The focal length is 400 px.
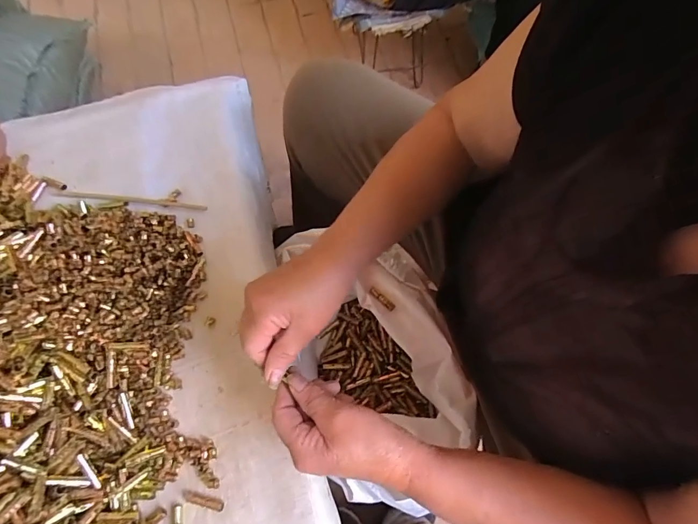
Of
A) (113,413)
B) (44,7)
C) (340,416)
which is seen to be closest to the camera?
(340,416)

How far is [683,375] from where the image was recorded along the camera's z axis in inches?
8.47

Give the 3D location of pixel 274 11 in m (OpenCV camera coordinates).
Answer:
(-0.263, -0.889, 1.406)

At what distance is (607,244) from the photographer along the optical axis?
241 millimetres

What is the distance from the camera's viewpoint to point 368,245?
37.0 cm

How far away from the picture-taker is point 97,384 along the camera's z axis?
0.432 metres

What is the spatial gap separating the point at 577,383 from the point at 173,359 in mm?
407

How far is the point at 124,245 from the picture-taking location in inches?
18.56

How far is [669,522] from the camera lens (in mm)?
261

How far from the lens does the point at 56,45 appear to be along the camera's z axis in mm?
985

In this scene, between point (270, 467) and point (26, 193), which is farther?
point (26, 193)

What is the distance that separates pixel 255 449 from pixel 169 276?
8.68 inches

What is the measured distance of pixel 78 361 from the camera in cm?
41.8

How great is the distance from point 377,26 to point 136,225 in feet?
2.886

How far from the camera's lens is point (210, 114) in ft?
1.866

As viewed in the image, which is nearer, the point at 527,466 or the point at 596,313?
the point at 596,313

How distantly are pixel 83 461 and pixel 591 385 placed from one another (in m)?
0.464

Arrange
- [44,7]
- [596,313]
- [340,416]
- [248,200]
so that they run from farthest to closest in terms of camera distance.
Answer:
1. [44,7]
2. [248,200]
3. [340,416]
4. [596,313]

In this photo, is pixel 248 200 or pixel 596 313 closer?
pixel 596 313

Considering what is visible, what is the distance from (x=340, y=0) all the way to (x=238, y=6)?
1.656ft

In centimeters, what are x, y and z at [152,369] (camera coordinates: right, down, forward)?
(-22.5, 12.3, 45.3)

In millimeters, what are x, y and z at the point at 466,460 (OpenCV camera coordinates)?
(95, 160, 321)

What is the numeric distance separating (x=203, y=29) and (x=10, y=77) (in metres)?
0.569
